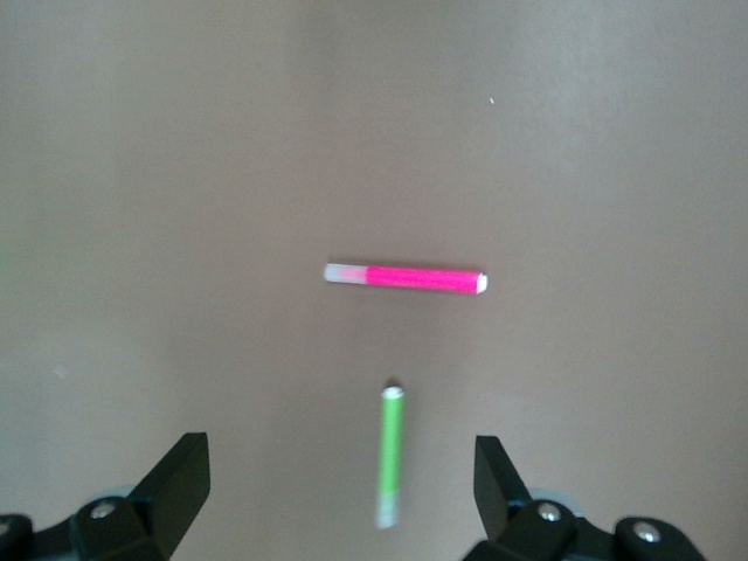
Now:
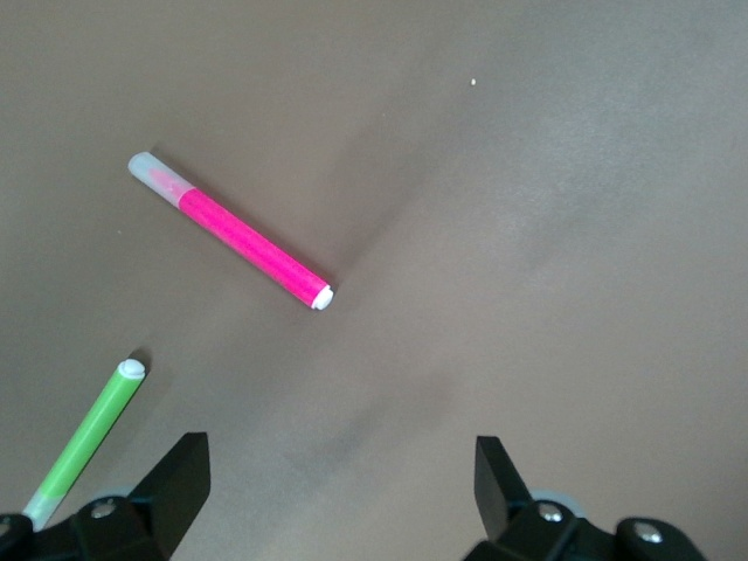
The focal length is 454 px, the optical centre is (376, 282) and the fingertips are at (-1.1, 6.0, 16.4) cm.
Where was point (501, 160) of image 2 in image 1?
[539, 134]
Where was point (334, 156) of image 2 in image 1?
[436, 196]
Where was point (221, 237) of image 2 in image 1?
[400, 285]
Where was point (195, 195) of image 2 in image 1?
[372, 270]
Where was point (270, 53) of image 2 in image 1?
[363, 163]
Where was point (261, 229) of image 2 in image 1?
[419, 266]
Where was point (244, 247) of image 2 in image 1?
[417, 282]
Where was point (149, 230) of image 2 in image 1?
[356, 307]
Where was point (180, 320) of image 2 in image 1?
[403, 348]
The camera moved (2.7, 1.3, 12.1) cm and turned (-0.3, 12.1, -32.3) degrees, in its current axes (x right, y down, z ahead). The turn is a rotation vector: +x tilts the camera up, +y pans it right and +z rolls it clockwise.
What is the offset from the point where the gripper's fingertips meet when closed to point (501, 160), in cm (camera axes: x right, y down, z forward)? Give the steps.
Match in image 1: (539, 134)
Lens distortion: small
Without the rotation = (539, 134) rotated by (0.3, -12.1, 32.3) degrees = (492, 219)
Shift in y = 219 − 160 = 59 px
Pixels from centre = 219 − 282 = -63 px
Depth = (focal length × move down − pixels from centre × move ahead) / shift = (454 × 1.3 − (-63) × 12.1) / 59 = (590.2 − (-762.3)) / 59 = 1352.5 / 59 = 22.9 cm
Right of the camera = (x − centre x) × depth / focal length = (501 − 376) × 22.9 / 454 = 6.3 cm
Down from the camera = (y − centre y) × depth / focal length = (160 − 282) × 22.9 / 454 = -6.2 cm
Offset = (right, down, depth) − fingertips = (6.3, -6.2, 22.9) − (-1.1, 6.0, 16.4) = (7.4, -12.2, 6.5) cm
Between the fingers? no
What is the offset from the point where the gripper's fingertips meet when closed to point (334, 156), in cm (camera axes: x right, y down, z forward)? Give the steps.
Match in image 1: (436, 196)
Lens distortion: small
Without the rotation = (436, 196) rotated by (0.3, -12.1, 32.3) degrees = (381, 214)
Shift in y = 214 − 156 = 58 px
Pixels from centre = 214 − 282 = -68 px
Depth = (focal length × move down − pixels from centre × move ahead) / shift = (454 × 1.3 − (-68) × 12.1) / 58 = (590.2 − (-822.8)) / 58 = 1413 / 58 = 24.4 cm
Right of the camera = (x − centre x) × depth / focal length = (334 − 376) × 24.4 / 454 = -2.3 cm
Down from the camera = (y − centre y) × depth / focal length = (156 − 282) × 24.4 / 454 = -6.8 cm
Offset = (right, down, depth) − fingertips = (-2.3, -6.8, 24.4) − (-1.1, 6.0, 16.4) = (-1.2, -12.8, 8.0) cm
Between the fingers? no
